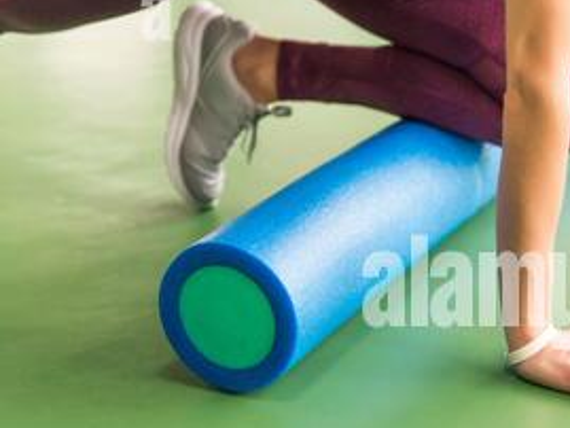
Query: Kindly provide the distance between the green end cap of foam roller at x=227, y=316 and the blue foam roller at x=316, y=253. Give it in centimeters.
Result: About 10.9 centimeters
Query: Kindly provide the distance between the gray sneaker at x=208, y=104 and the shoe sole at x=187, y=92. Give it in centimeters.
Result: About 2.9 centimeters
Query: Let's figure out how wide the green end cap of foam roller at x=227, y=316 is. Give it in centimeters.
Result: About 10.9 centimeters
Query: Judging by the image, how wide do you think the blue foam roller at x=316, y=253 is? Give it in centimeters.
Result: About 14.0 centimeters
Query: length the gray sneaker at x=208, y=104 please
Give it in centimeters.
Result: About 23.8 centimeters
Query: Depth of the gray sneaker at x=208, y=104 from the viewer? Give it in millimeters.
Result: About 2159 millimeters
